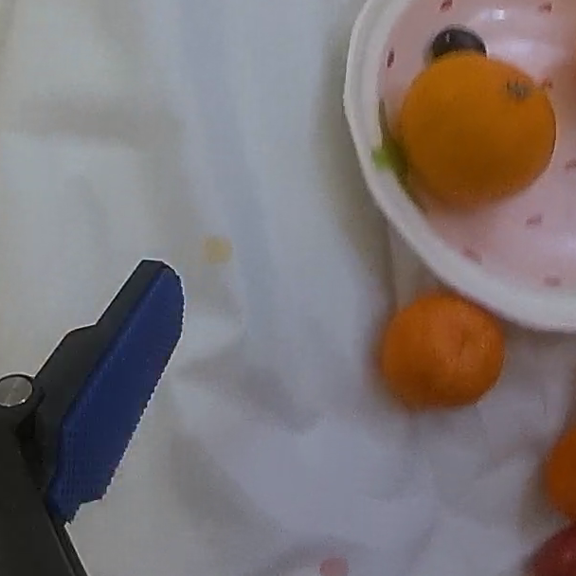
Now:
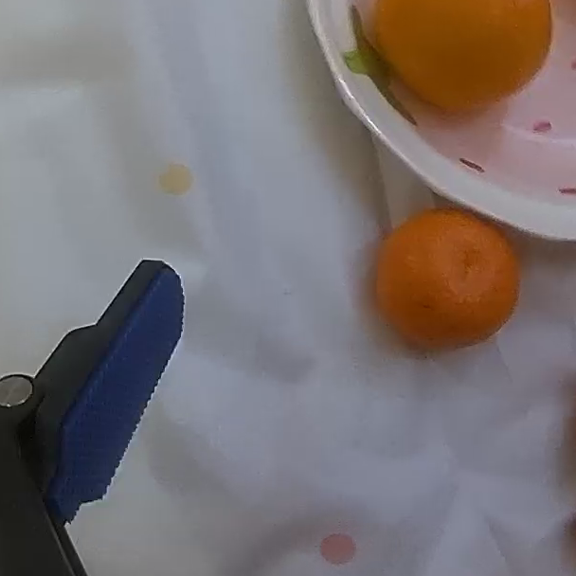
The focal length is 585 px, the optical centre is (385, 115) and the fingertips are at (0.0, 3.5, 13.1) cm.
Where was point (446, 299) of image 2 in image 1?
[441, 370]
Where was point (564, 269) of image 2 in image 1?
[541, 350]
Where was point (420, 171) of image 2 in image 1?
[427, 259]
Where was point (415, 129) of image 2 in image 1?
[426, 220]
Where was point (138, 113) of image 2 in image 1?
[181, 183]
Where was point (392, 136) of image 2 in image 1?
[409, 230]
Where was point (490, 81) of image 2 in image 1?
[497, 189]
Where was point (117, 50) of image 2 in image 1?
[159, 117]
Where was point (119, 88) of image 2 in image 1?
[160, 154]
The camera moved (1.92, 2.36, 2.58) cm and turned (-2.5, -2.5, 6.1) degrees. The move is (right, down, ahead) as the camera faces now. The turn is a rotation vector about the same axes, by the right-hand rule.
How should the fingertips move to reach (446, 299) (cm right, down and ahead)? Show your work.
Match in image 1: (441, 370)
Lens distortion: too large to triangulate
Depth by eye ≈ 16.4 cm
Right of the camera ≈ 1.8 cm
Down from the camera ≈ 5.4 cm
Offset = (right, down, depth) - fingertips = (1.8, 5.4, 16.4) - (0.0, 3.5, 13.1) = (1.8, 1.9, 3.3) cm
Between the fingers? no
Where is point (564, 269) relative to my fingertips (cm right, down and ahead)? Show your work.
Match in image 1: (541, 350)
Lens distortion: too large to triangulate
Depth by eye ≈ 19.4 cm
Right of the camera ≈ 6.3 cm
Down from the camera ≈ 5.4 cm
Offset = (right, down, depth) - fingertips = (6.3, 5.4, 19.4) - (0.0, 3.5, 13.1) = (6.3, 1.9, 6.3) cm
Between the fingers? no
